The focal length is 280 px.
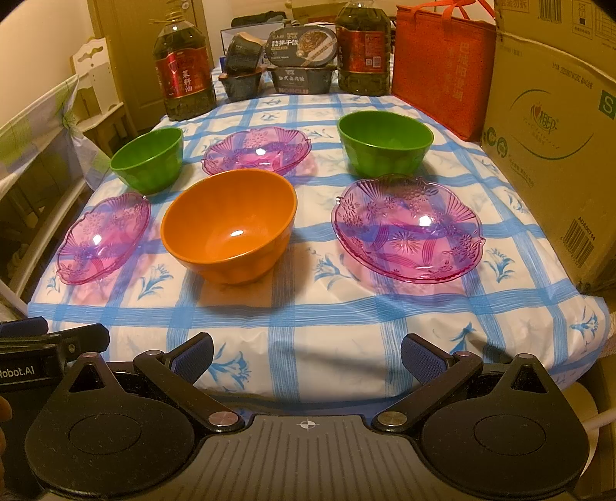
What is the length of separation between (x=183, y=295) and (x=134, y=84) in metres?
2.324

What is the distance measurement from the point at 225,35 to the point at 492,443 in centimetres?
136.7

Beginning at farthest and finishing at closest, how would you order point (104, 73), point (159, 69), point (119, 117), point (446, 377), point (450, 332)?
1. point (119, 117)
2. point (104, 73)
3. point (159, 69)
4. point (450, 332)
5. point (446, 377)

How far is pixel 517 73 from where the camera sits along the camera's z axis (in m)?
0.308

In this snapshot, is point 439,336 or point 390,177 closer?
point 439,336

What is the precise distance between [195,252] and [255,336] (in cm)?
12.6

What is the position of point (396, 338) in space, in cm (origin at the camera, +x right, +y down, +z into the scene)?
(8.8, 7.0, 26.5)

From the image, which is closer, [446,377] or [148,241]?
[446,377]

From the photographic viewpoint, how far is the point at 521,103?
326 mm

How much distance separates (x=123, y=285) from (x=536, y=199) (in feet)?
2.079

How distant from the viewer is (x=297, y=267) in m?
0.331

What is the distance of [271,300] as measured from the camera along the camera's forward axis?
12.04 inches

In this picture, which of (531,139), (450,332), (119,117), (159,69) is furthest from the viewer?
(119,117)

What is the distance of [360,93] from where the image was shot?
707mm

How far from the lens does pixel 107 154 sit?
131.1 cm

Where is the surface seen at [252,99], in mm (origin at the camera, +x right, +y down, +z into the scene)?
(-157, -486, 731)

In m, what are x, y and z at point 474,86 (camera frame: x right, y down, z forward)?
(0.343, -0.368, 0.430)

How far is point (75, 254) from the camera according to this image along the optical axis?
0.356 m

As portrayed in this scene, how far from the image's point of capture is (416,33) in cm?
49.0

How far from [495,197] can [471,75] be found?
0.936ft

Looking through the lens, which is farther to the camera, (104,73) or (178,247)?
(104,73)

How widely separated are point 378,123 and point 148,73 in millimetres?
2140

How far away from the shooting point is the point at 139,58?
1481 mm
